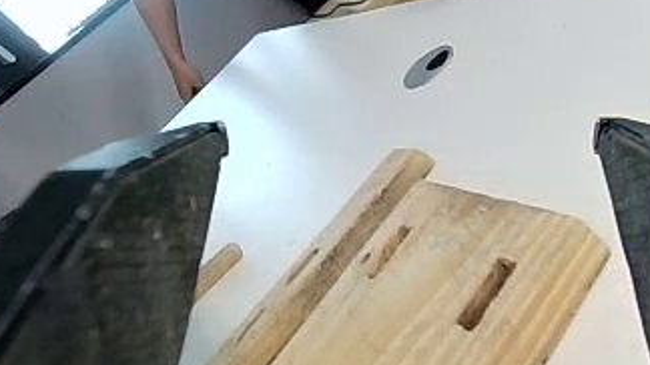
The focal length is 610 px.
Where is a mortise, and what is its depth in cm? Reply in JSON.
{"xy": [502, 269], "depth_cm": 26.7}
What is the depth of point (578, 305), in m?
0.261
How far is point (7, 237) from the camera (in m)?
0.063
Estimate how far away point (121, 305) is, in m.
0.070
